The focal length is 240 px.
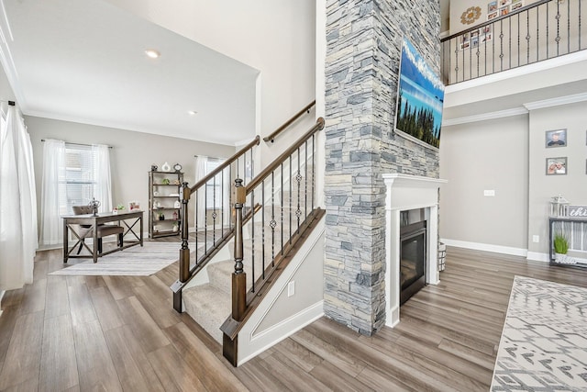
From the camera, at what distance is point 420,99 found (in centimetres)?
258

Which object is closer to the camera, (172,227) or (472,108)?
(472,108)

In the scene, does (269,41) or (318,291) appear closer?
(318,291)

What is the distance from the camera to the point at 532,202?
4336 mm

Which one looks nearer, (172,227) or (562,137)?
(562,137)

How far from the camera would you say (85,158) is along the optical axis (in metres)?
5.59

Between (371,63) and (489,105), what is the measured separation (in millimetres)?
3498

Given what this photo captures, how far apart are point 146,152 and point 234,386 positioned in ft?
21.2

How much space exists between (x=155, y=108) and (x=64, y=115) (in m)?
2.23

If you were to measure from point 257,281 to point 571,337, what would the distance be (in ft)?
8.85

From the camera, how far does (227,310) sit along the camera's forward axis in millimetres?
2080

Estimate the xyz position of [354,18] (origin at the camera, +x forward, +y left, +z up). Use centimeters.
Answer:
(212, -54, 156)

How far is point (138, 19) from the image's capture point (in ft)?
7.54

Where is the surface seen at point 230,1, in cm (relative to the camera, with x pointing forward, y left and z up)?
(289, 76, 234)

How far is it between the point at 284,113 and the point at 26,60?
331 centimetres

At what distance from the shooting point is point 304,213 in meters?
2.48

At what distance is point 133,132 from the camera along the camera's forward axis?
6.19 meters

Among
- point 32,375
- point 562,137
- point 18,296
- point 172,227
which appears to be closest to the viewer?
point 32,375

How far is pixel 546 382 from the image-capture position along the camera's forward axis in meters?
1.54

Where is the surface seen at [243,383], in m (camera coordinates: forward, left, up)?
(1.54, 0.32, -1.20)

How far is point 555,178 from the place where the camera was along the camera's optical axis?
413 cm

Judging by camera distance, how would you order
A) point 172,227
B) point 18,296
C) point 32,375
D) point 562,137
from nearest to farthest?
point 32,375 < point 18,296 < point 562,137 < point 172,227

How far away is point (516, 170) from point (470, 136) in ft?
3.54
